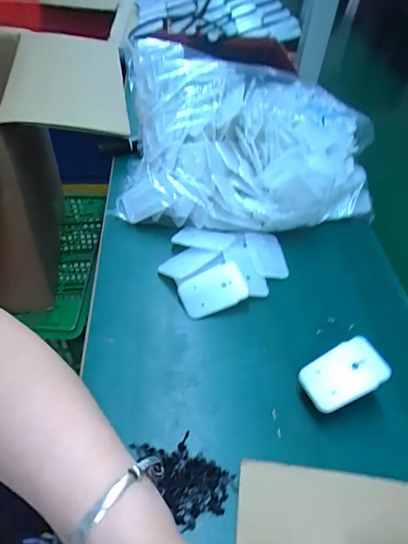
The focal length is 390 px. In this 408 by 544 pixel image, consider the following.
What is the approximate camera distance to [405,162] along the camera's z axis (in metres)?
1.665

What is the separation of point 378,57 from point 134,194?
125.7 cm

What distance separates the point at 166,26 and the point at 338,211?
55.9cm

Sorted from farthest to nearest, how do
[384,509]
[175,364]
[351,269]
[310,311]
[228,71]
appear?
1. [228,71]
2. [351,269]
3. [310,311]
4. [175,364]
5. [384,509]

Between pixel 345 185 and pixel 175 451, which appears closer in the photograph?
pixel 175 451

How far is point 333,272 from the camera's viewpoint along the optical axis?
0.458m

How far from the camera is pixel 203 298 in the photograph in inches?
16.01

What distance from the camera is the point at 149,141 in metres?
0.490

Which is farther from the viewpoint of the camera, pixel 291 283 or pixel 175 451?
pixel 291 283

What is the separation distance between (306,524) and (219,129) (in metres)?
0.436

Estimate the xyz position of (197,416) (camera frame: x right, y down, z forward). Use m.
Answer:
(-0.006, 0.126, 0.338)

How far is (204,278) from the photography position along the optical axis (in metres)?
0.414

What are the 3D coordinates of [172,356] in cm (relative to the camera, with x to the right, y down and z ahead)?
(-3.1, 8.1, 37.3)

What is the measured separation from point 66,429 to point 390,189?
6.031 feet

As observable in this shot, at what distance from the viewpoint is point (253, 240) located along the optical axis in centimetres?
47.1

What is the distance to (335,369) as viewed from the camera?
0.340 meters

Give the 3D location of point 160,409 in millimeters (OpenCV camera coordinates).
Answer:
(-38, 120, 339)

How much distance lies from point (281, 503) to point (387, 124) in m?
1.584

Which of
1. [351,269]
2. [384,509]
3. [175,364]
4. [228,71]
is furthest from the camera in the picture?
[228,71]

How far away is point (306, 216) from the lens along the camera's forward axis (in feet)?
1.562

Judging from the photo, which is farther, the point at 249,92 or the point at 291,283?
the point at 249,92

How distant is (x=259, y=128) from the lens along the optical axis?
0.512 metres

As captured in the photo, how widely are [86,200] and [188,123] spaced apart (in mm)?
614
